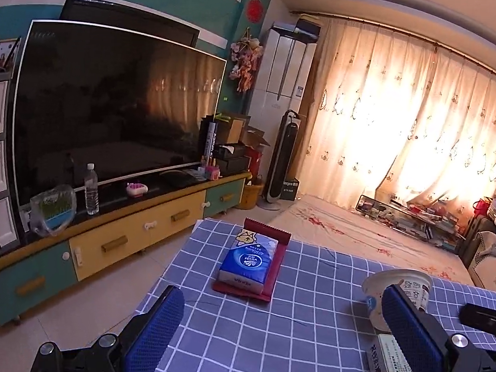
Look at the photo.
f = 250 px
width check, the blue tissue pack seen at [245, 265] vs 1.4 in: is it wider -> yes
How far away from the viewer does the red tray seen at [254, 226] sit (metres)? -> 0.351 m
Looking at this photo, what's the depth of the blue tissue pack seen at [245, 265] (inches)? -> 10.9 in
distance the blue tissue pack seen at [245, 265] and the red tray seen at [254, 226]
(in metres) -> 0.086 m
